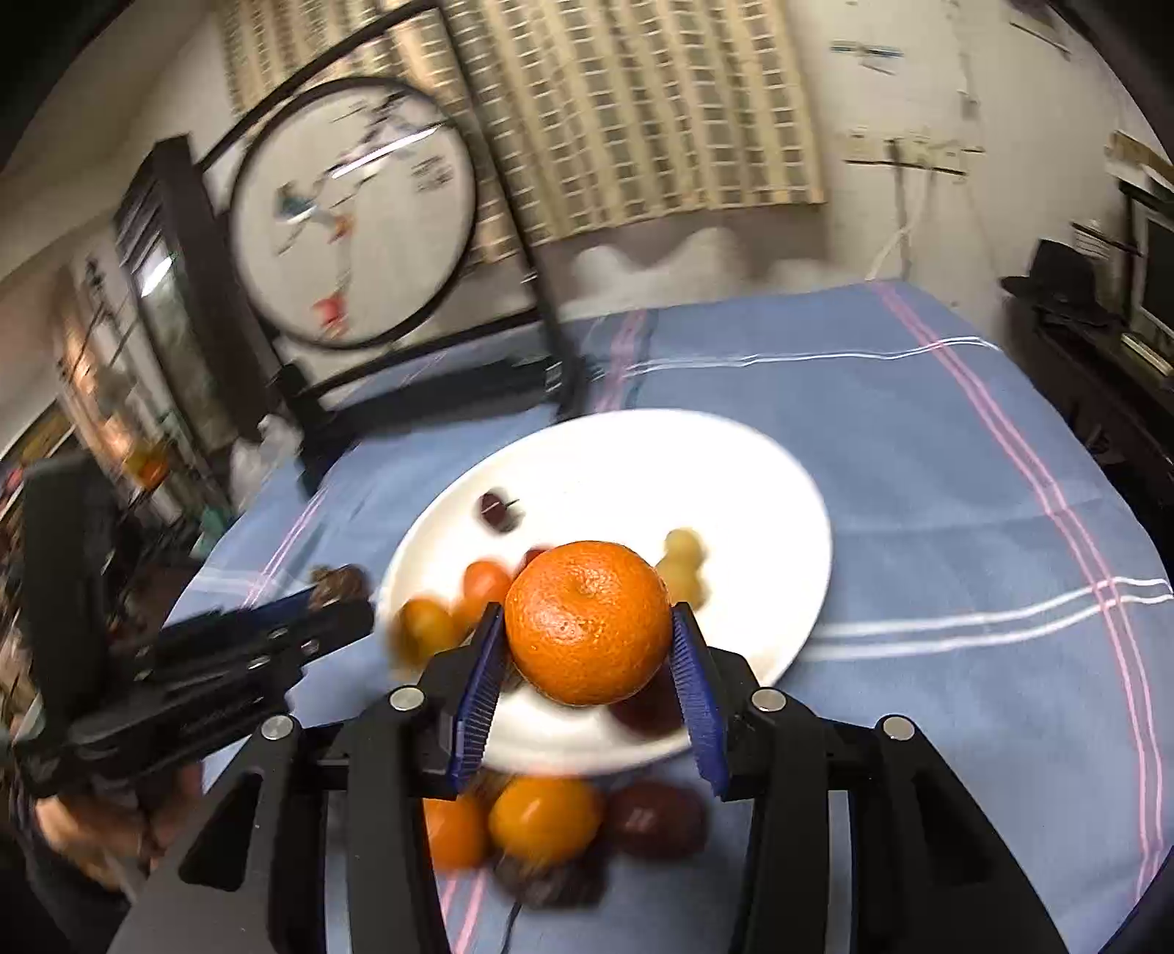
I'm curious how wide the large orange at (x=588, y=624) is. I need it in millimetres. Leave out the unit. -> 42
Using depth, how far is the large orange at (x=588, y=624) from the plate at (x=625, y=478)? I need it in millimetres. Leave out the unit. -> 222
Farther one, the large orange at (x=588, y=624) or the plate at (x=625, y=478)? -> plate
